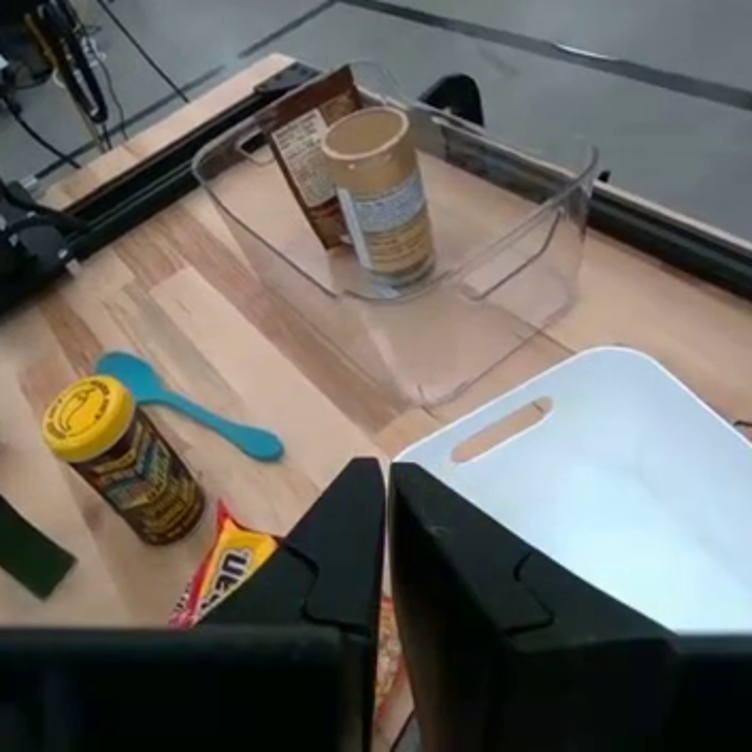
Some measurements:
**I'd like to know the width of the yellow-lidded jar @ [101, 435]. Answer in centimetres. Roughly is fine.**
About 4 centimetres across.

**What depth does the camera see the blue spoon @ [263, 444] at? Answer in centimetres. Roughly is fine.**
Depth: 45 centimetres.

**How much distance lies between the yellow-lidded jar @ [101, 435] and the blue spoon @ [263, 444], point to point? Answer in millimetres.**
~125 millimetres

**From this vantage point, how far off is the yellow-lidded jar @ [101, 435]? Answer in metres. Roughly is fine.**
0.35 metres from the camera.

